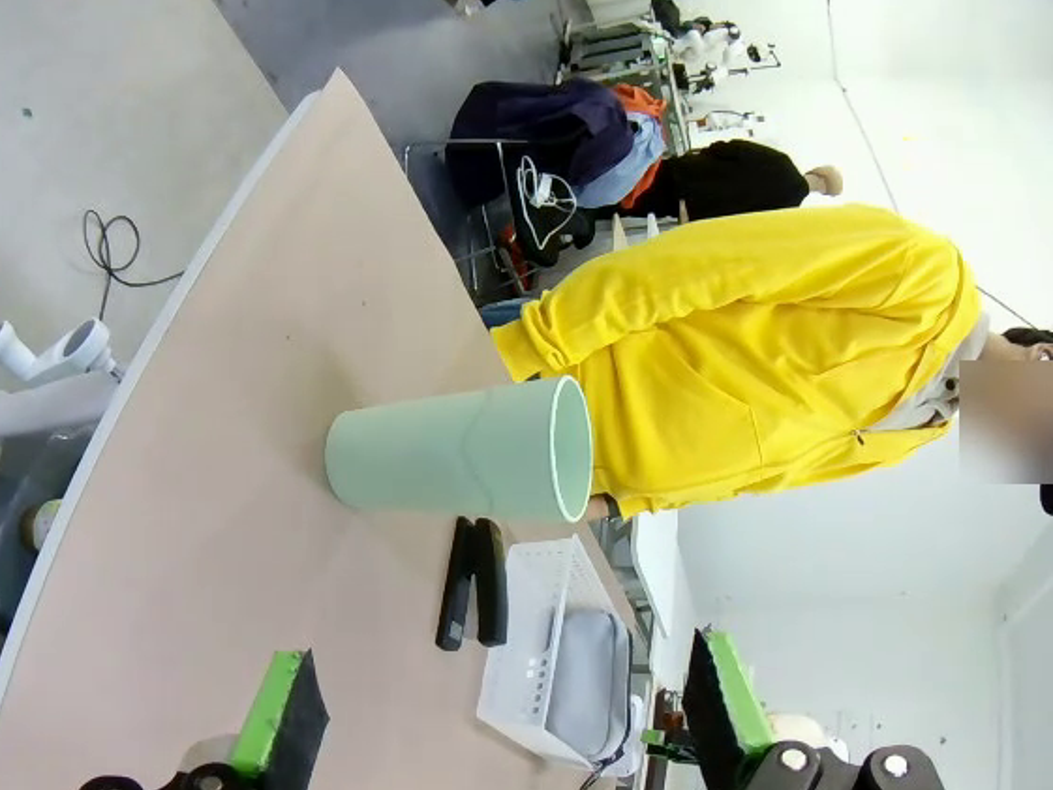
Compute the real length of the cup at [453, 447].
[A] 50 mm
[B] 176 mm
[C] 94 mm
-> B
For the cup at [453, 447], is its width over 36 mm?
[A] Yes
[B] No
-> A
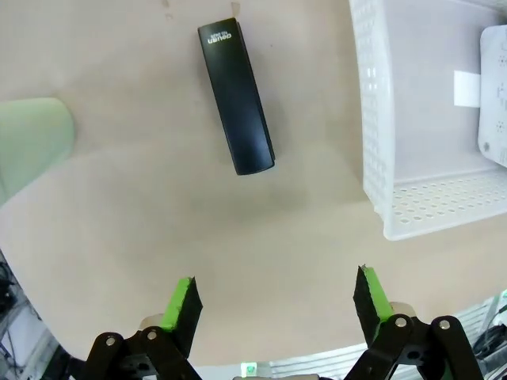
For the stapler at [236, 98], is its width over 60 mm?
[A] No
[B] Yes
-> A
